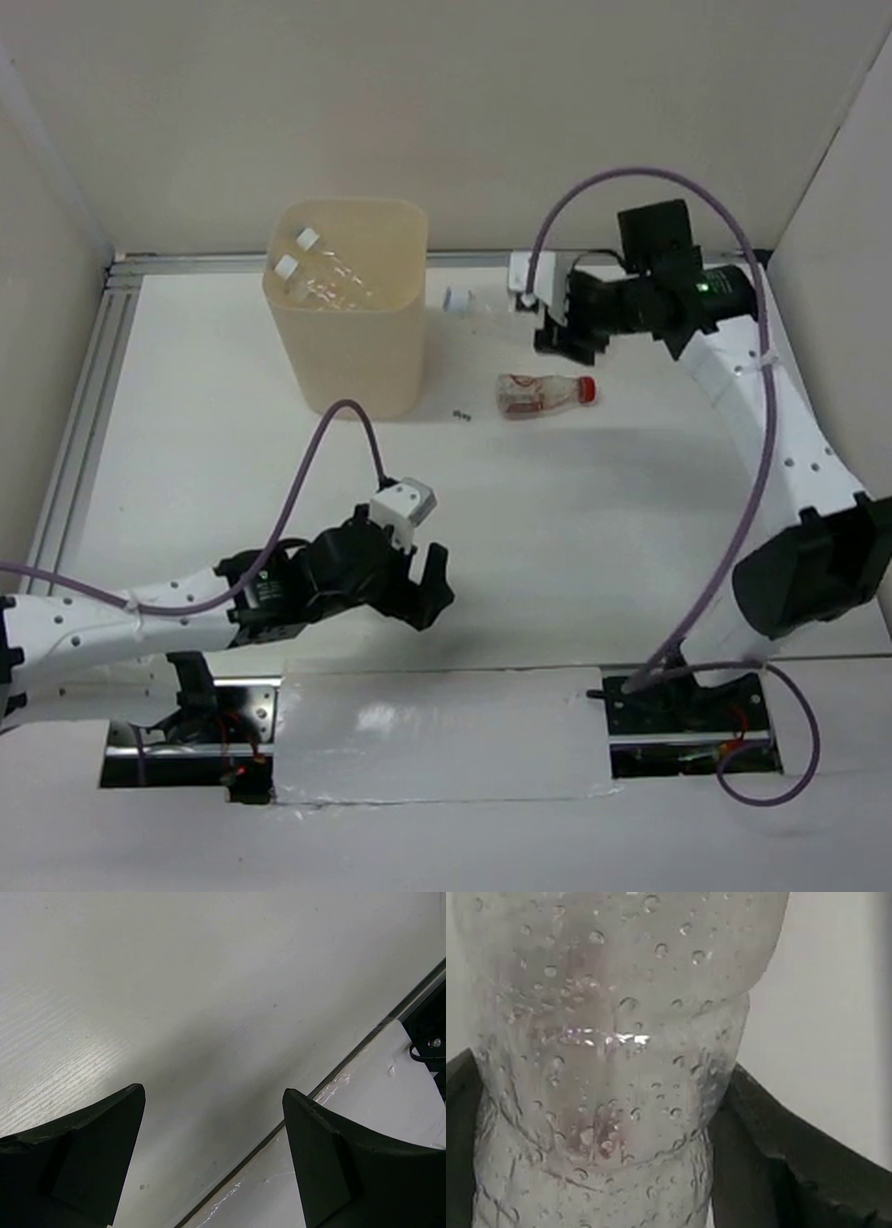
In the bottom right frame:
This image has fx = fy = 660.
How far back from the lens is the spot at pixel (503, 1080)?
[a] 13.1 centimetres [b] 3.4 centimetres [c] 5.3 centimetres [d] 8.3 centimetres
[a] 13.1 centimetres
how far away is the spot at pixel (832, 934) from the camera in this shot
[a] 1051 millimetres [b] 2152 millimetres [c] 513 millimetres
[c] 513 millimetres
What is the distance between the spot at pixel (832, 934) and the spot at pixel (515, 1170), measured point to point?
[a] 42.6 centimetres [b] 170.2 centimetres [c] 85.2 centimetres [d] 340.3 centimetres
[a] 42.6 centimetres
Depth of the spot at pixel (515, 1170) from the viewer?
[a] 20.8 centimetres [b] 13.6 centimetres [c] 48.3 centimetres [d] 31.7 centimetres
[b] 13.6 centimetres
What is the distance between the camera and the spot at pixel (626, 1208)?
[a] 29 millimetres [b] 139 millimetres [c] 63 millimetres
[b] 139 millimetres
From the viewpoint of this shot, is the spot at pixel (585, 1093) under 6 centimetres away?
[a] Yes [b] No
[b] No
